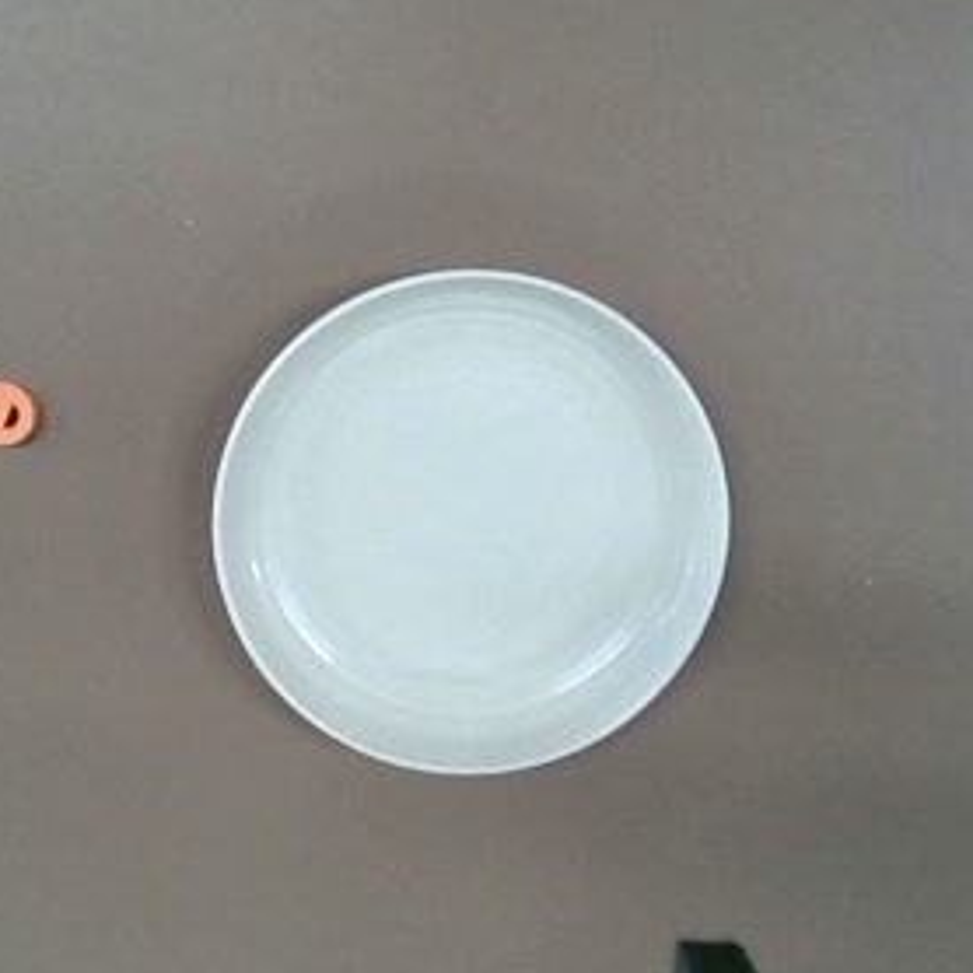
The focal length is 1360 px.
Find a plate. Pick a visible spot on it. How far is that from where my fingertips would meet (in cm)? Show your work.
Where the fingertips would meet: pixel (287, 971), depth ≈ 16.4 cm
Plate: pixel (474, 516), depth ≈ 54.0 cm
Ahead = object depth − fingertip depth = 54.0 − 16.4 = 37.6 cm
Right of the fingertips ≈ 5.0 cm
Down from the fingertips ≈ -4.5 cm
Distance = √(ahead² + right² + down²) = √(37.6² + 5.0² + (-4.5)²) = 38.2 cm
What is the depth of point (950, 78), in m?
0.513
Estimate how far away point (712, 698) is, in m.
0.557
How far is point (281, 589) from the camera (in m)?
0.542
